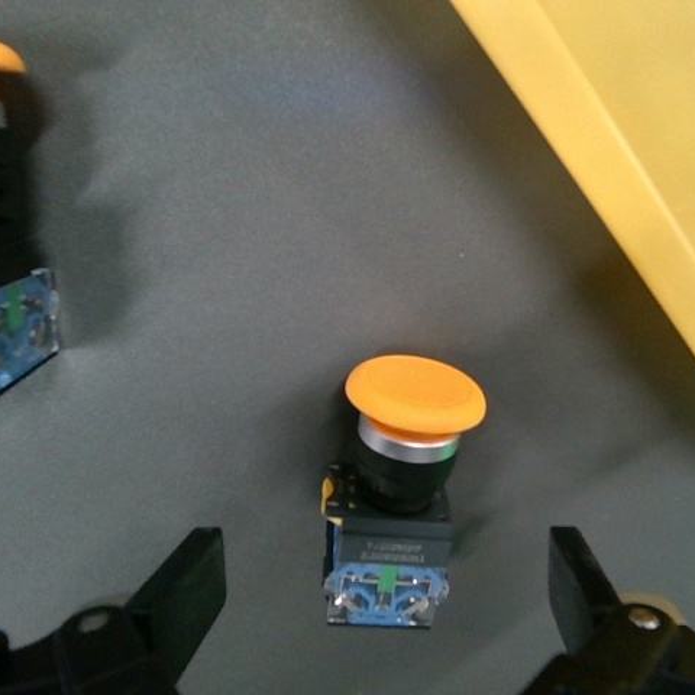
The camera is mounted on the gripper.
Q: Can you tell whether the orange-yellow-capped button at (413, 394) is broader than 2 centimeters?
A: Yes.
